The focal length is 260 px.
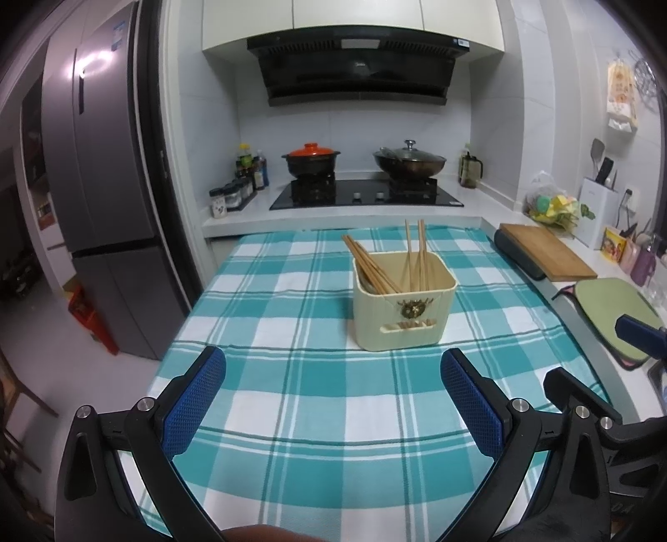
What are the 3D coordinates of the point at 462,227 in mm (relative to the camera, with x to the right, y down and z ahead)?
(469, -173, 822)

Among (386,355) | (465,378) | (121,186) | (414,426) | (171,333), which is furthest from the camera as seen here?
(171,333)

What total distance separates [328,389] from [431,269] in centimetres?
28.4

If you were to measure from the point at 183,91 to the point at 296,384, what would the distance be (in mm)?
948

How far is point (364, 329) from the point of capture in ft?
1.34

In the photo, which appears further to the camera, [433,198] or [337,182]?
[337,182]

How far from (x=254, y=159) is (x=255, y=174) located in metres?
0.08

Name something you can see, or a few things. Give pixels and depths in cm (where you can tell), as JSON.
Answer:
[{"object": "teal checked tablecloth", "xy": [292, 334], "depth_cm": 47.3}, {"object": "fridge", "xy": [104, 188]}, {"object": "cream utensil holder", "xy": [402, 307], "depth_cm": 37.2}]

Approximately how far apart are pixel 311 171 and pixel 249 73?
2.356 feet

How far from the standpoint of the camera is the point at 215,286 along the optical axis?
2.039ft

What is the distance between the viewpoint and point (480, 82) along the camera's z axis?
85.2cm

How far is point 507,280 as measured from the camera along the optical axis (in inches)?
22.46

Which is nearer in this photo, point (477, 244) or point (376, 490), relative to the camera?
point (376, 490)

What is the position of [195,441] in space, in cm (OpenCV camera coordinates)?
(-20.0, 24.3, 28.2)

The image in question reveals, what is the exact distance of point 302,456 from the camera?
277 mm

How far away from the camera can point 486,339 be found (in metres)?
0.42

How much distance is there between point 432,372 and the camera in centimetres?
37.9

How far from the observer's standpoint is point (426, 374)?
0.38m
